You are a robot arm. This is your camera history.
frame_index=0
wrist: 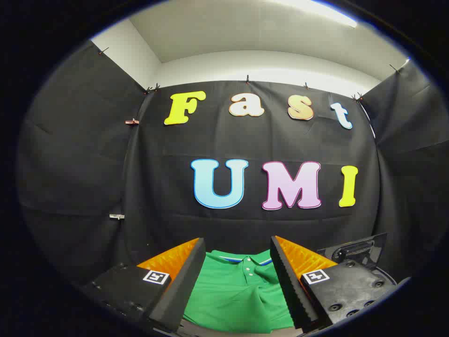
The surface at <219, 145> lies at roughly 87.8 centimetres from the camera.
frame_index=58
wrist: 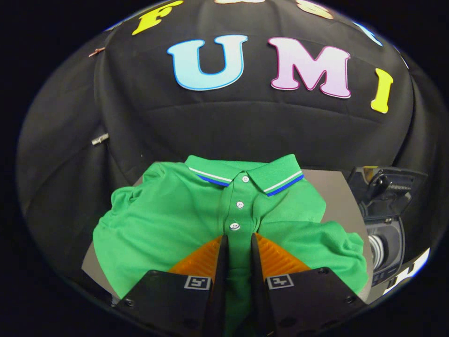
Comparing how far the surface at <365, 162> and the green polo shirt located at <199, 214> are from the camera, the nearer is the green polo shirt located at <199, 214>.
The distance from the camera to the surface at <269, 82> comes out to 48.8 centimetres.
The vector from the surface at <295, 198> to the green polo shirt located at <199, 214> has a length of 11.0 centimetres.
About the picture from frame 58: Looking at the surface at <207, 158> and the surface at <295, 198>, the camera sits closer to the surface at <295, 198>.
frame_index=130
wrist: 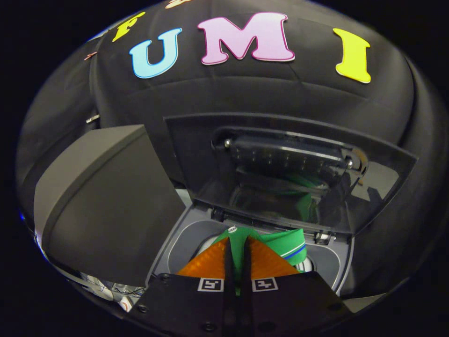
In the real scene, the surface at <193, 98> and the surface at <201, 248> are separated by 64.7 centimetres, point to point.
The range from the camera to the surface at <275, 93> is 49.5 centimetres.
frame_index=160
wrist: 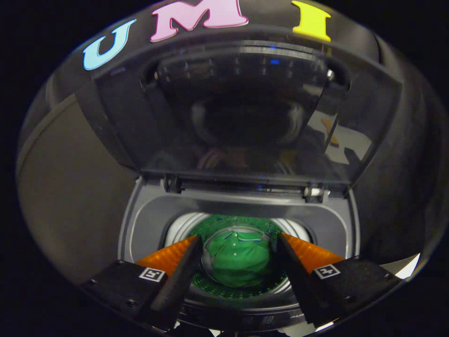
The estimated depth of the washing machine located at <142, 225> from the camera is 19.9 centimetres.
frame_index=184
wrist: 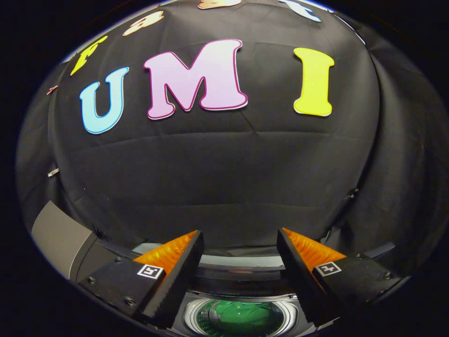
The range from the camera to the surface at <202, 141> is 52.4 centimetres.
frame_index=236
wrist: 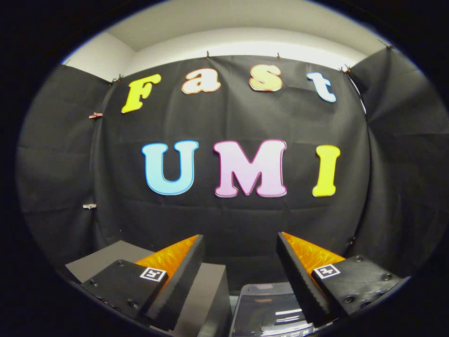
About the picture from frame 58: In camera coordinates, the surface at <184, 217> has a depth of 15.2 centimetres.
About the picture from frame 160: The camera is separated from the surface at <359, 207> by 15.4 centimetres.
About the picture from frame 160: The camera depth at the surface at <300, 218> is 22.1 centimetres.
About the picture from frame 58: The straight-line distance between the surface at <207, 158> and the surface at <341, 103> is 71.9 centimetres.
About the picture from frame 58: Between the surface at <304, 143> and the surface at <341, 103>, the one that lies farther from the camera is the surface at <304, 143>.
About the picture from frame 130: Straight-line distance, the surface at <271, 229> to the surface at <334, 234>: 12.6 centimetres.
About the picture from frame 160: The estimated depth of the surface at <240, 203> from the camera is 20.7 centimetres.
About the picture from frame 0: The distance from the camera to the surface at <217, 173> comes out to 84.7 centimetres.
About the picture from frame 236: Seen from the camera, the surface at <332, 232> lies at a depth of 69.0 centimetres.
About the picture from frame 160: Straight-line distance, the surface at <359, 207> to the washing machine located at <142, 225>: 33.5 centimetres.
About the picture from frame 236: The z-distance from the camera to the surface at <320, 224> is 69.9 centimetres.
